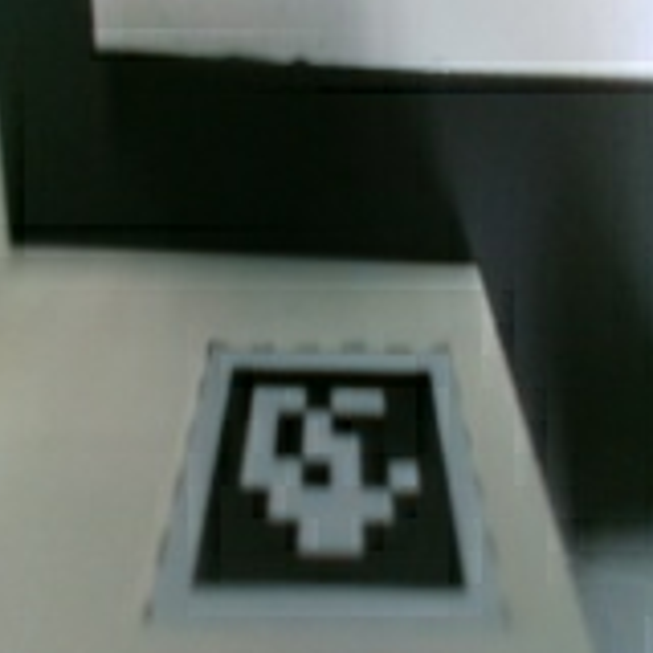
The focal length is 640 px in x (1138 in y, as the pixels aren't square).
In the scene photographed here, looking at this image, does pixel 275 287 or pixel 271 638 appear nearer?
pixel 271 638

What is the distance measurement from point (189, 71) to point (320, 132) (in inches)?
0.61

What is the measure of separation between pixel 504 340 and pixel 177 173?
4.3cm

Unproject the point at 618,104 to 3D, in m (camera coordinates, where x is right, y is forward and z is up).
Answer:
(0.035, 0.075, 0.015)

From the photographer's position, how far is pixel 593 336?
0.269 feet

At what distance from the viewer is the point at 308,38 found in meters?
0.074

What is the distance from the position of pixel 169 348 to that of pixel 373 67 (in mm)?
29

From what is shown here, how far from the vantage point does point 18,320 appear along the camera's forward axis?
2.78 inches

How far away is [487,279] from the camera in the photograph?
8.1 centimetres

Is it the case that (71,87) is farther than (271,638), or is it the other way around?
(71,87)

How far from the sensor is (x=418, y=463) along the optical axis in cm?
5.7

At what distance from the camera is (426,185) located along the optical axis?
0.256ft

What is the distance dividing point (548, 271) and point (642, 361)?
15 millimetres

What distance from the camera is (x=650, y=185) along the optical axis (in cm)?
7.7

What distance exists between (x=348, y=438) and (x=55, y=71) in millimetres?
44

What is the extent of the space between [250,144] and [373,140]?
0.015 metres

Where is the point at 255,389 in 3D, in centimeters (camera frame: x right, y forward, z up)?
(-0.7, 6.3, -0.3)

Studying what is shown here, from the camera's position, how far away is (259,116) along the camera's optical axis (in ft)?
0.251

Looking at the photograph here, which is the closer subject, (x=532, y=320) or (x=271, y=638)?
(x=271, y=638)

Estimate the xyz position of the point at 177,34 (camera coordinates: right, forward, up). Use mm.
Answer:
(-17, 75, 19)

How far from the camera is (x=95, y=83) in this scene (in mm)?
77
